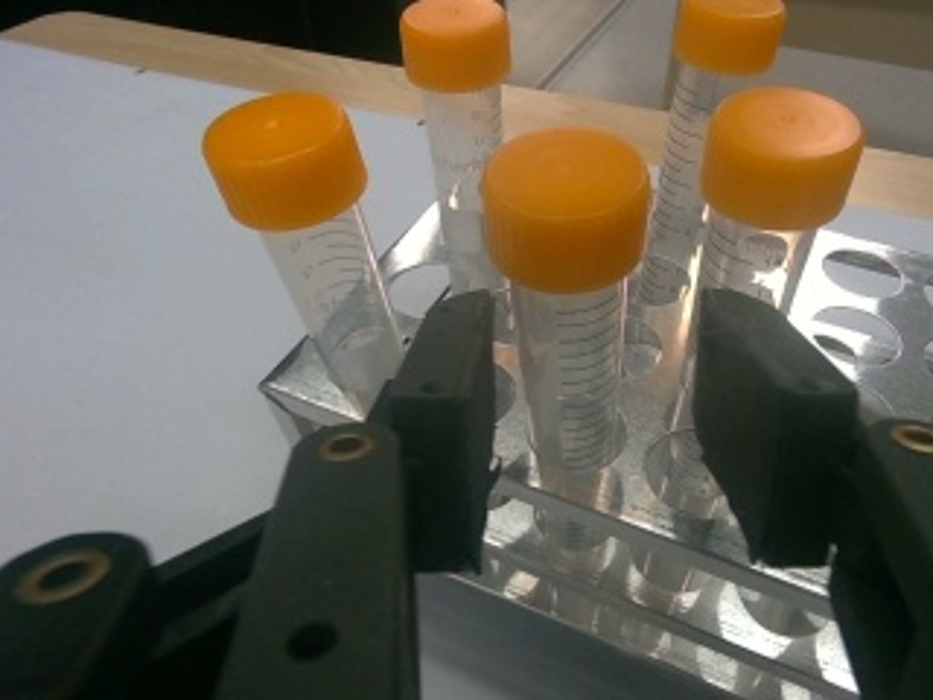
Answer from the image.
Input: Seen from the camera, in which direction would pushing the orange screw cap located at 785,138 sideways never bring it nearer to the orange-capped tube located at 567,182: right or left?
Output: right
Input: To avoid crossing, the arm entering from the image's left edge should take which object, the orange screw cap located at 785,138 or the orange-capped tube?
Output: the orange-capped tube
